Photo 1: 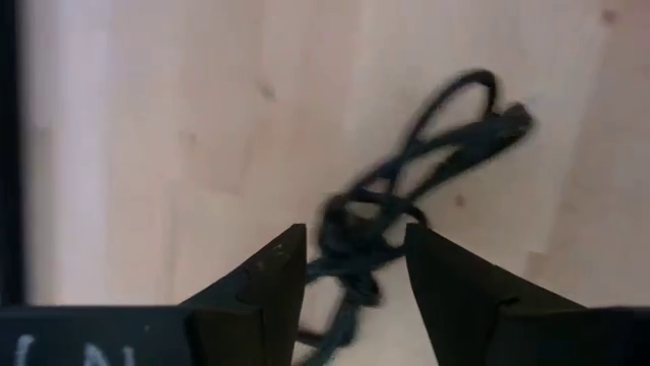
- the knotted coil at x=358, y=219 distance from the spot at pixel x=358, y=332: 5.2 centimeters
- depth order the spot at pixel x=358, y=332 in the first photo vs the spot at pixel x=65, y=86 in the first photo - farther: the spot at pixel x=65, y=86 in the first photo
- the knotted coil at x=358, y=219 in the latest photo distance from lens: 13.8 centimeters
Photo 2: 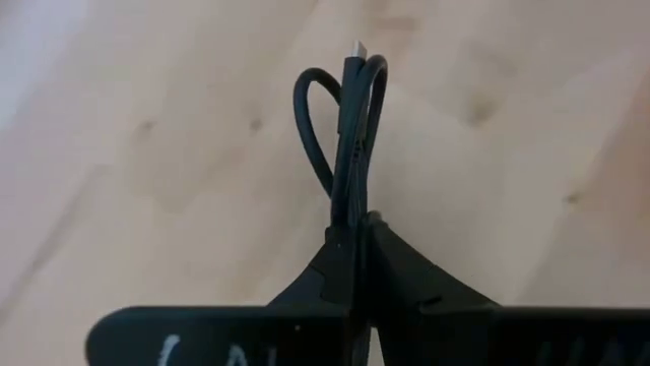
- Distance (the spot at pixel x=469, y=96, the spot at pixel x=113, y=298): 16.6 centimeters
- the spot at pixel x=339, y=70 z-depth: 14.0 centimeters
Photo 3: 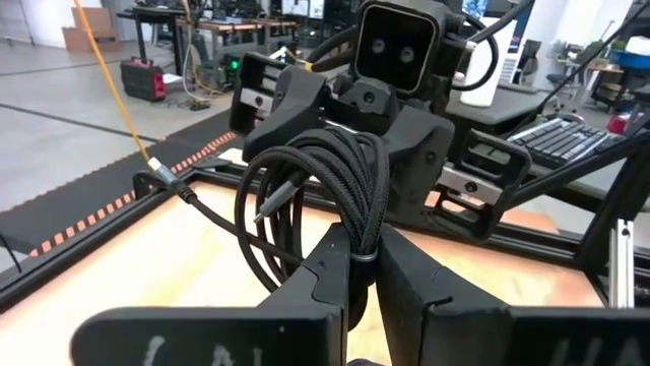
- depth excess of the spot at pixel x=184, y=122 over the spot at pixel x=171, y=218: 262.4 centimeters
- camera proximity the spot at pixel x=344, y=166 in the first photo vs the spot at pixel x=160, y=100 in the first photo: the spot at pixel x=344, y=166 in the first photo
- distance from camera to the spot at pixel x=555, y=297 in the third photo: 46.5 centimeters
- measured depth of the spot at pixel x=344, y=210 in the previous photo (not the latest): 10.8 centimeters
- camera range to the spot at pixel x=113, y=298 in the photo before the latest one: 12.9 centimeters
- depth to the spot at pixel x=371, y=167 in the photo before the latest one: 13.3 centimeters
